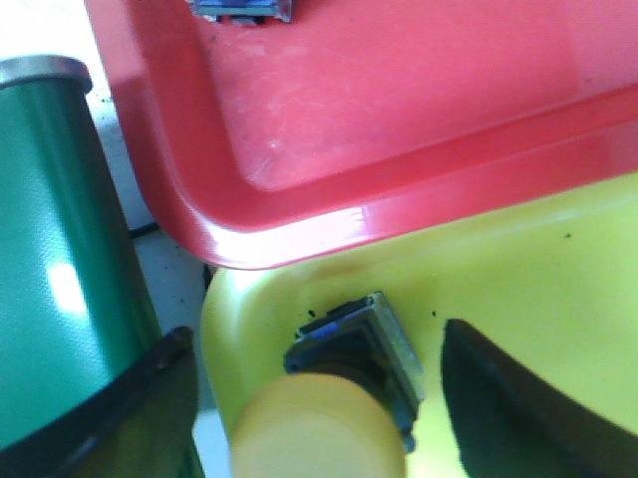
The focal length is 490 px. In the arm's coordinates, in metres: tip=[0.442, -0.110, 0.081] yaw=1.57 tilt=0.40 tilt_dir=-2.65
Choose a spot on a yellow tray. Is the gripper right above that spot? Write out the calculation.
Yellow tray: at (539, 273)
Going straight down, the gripper lands at: (328, 361)
Gap right in the picture ≈ 0.061 m
Gap up in the picture ≈ 0.014 m
Picture right, in the arm's axes = (cos(yaw), sin(yaw)) = (cos(1.57), sin(1.57)) = (0.001, 1.000)
Picture up, in the arm's axes = (-sin(yaw), cos(yaw)) = (-1.000, 0.001)
Move = gap right · picture right + gap up · picture up = 0.061 · (0.001, 1.000) + 0.014 · (-1.000, 0.001) = (-0.014, 0.061) m
New position = tip + move = (0.442, -0.110) + (-0.014, 0.061) = (0.428, -0.049) m
Length of the move = √((-0.014)² + 0.061²) = 0.063 m
Lined up (within 0.02 m)? 0.063 ≥ 0.02, so no
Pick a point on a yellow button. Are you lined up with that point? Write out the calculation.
Yellow button: at (313, 425)
Going straight down, the gripper lands at: (328, 361)
Gap right in the picture ≈ 0.001 m
Gap up in the picture ≈ -0.007 m
Picture right, in the arm's axes = (cos(yaw), sin(yaw)) = (cos(1.57), sin(1.57)) = (0.001, 1.000)
Picture up, in the arm's axes = (-sin(yaw), cos(yaw)) = (-1.000, 0.001)
Move = gap right · picture right + gap up · picture up = 0.001 · (0.001, 1.000) + (-0.007) · (-1.000, 0.001) = (0.007, 0.001) m
New position = tip + move = (0.442, -0.110) + (0.007, 0.001) = (0.449, -0.109) m
Length of the move = √(0.007² + 0.001²) = 0.007 m
Lined up (within 0.02 m)? 0.007 < 0.02, so yes
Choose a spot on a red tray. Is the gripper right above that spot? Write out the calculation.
Red tray: at (369, 119)
Going straight down, the gripper lands at: (328, 361)
Gap right in the picture ≈ 0.006 m
Gap up in the picture ≈ 0.069 m
Picture right, in the arm's axes = (cos(yaw), sin(yaw)) = (cos(1.57), sin(1.57)) = (0.001, 1.000)
Picture up, in the arm's axes = (-sin(yaw), cos(yaw)) = (-1.000, 0.001)
Move = gap right · picture right + gap up · picture up = 0.006 · (0.001, 1.000) + 0.069 · (-1.000, 0.001) = (-0.069, 0.006) m
New position = tip + move = (0.442, -0.110) + (-0.069, 0.006) = (0.373, -0.104) m
Length of the move = √((-0.069)² + 0.006²) = 0.069 m
Lined up (within 0.02 m)? 0.069 ≥ 0.02, so no
